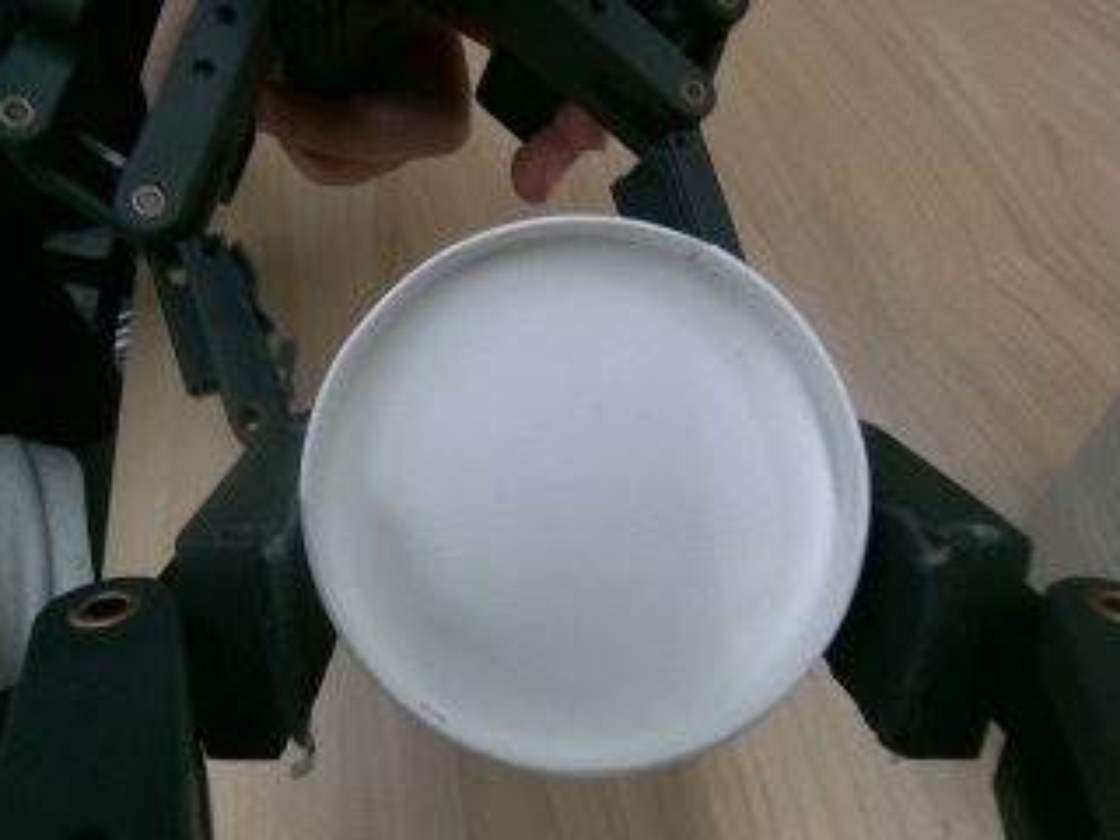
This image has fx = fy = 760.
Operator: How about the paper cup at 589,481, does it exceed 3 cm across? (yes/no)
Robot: Yes
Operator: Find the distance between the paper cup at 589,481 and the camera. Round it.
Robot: 8 cm
